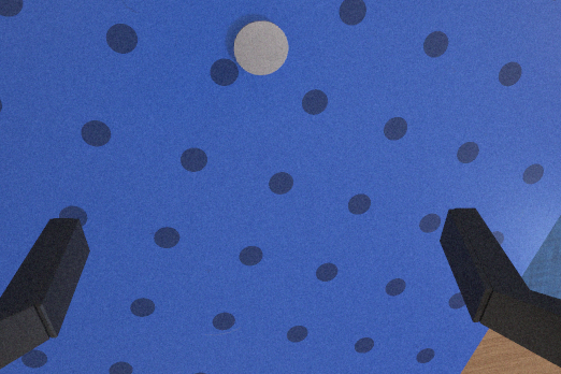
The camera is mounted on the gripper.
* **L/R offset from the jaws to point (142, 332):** 0.060 meters to the left
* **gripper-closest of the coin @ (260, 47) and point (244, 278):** The coin @ (260, 47)
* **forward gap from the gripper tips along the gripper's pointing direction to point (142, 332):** 0.053 meters
